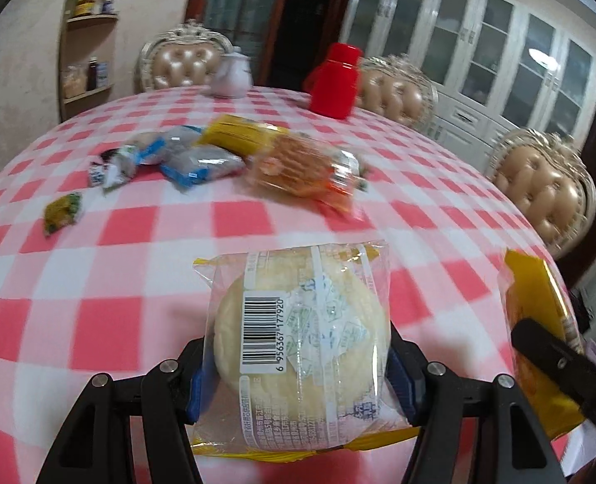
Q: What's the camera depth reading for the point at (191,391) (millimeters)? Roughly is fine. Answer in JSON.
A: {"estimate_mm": 67}
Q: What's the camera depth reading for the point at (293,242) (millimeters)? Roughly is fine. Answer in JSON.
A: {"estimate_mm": 240}
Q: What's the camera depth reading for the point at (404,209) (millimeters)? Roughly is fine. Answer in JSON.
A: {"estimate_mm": 339}
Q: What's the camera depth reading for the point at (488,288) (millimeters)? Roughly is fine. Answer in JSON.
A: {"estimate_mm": 244}
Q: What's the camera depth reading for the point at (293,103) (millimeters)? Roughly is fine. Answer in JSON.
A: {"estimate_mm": 778}
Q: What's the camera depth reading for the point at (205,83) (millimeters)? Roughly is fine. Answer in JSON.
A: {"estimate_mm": 1211}
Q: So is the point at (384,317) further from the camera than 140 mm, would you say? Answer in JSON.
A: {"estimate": false}
